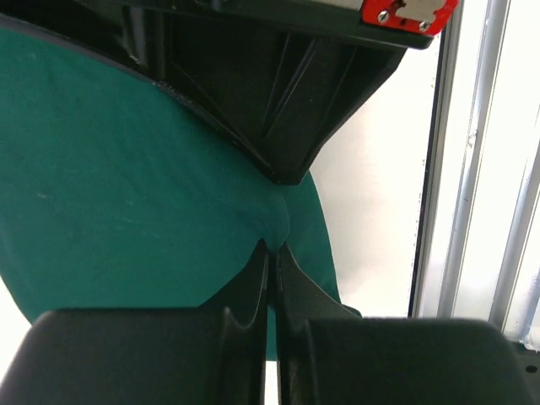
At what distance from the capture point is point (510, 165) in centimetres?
16.5

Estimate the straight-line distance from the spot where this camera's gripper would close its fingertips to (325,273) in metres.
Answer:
0.047

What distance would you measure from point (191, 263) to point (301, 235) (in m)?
0.061

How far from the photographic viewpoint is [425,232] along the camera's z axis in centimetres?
18.9

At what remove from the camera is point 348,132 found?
17.6 cm

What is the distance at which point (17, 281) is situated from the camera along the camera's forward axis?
0.674ft

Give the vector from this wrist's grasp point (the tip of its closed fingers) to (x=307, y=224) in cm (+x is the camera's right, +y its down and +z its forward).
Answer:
(1.8, -1.1, 2.2)

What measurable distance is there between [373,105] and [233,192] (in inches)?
3.45

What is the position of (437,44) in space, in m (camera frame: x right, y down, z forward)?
(0.076, -0.075, 0.152)

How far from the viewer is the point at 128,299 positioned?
0.201 m

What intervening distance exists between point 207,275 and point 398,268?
115 millimetres

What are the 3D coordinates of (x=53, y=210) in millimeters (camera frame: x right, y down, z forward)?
(-120, 3, 176)

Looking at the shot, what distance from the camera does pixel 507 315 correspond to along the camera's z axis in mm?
197

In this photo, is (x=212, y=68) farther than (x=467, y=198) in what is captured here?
No

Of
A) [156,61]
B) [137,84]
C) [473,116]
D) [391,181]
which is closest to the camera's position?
[156,61]

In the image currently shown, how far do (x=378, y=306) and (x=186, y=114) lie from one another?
0.168m

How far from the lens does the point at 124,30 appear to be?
0.071 meters

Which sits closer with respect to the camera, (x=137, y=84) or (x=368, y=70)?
(x=368, y=70)

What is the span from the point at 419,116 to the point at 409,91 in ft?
0.045

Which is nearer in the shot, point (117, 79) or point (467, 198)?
point (117, 79)

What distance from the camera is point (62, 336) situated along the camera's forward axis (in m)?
0.032

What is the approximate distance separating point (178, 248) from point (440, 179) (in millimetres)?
144

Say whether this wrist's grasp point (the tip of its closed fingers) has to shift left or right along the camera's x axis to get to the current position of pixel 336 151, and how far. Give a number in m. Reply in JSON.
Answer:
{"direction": "right", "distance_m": 0.034}

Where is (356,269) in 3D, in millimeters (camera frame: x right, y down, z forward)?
(51, 41, 208)

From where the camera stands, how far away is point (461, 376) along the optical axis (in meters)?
0.029

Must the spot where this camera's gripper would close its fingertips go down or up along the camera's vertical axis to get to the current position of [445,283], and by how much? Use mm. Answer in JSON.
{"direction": "down", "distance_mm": 27}

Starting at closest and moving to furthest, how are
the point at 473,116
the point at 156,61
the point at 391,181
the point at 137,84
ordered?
the point at 156,61 → the point at 137,84 → the point at 473,116 → the point at 391,181
